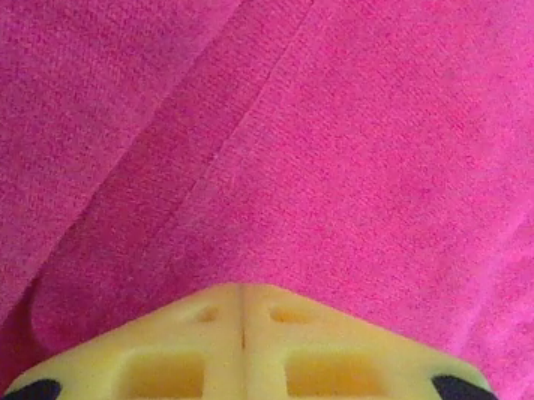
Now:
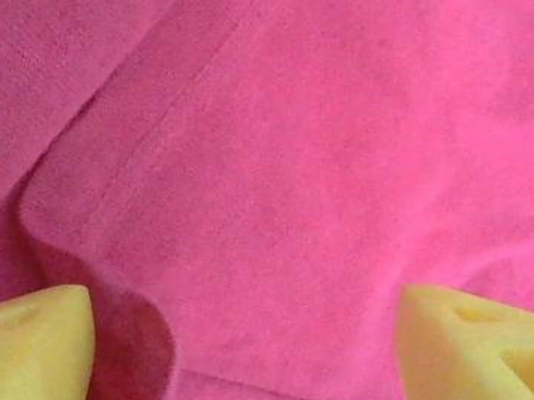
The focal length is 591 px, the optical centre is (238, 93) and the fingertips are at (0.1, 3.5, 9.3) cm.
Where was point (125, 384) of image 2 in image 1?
out of view
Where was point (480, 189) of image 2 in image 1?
out of view
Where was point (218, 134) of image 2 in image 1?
[250, 208]
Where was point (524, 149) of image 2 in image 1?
out of view
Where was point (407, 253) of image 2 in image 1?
[487, 291]
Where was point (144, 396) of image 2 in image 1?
out of view
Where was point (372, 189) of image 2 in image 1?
[444, 235]
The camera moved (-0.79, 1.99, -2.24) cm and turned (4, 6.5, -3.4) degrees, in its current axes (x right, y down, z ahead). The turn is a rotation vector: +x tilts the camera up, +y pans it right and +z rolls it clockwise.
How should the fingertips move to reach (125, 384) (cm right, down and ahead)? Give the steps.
In image 1: out of view, so can't triangulate
Estimated depth ≈ 9.7 cm
Right of the camera = (x - centre x) × depth / focal length = (125 - 238) × 9.7 / 591 = -1.9 cm
Down from the camera = (y - centre y) × depth / focal length = (384 - 93) × 9.7 / 591 = 4.8 cm
From the fingertips = (right, down, depth) - fingertips = (-1.9, 4.8, 9.7) - (0.1, 3.5, 9.3) = (-2.0, 1.3, 0.4) cm
If I closed now, would that point be between the fingertips? maybe
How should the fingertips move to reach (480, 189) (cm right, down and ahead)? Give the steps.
In image 1: out of view, so can't triangulate
Estimated depth ≈ 18.4 cm
Right of the camera = (x - centre x) × depth / focal length = (480 - 238) × 18.4 / 591 = 7.5 cm
Down from the camera = (y - centre y) × depth / focal length = (189 - 93) × 18.4 / 591 = 3.0 cm
From the fingertips = (right, down, depth) - fingertips = (7.5, 3.0, 18.4) - (0.1, 3.5, 9.3) = (7.4, -0.5, 9.1) cm
If I closed now, would that point be between the fingertips? no
